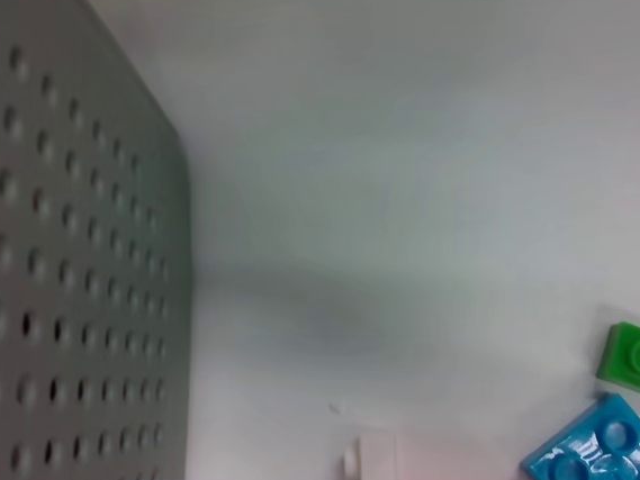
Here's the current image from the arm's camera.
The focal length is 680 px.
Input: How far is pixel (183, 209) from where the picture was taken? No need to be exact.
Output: 20 cm.
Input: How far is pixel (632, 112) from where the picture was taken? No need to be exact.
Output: 21 cm.
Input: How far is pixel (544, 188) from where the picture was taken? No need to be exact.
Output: 20 cm.
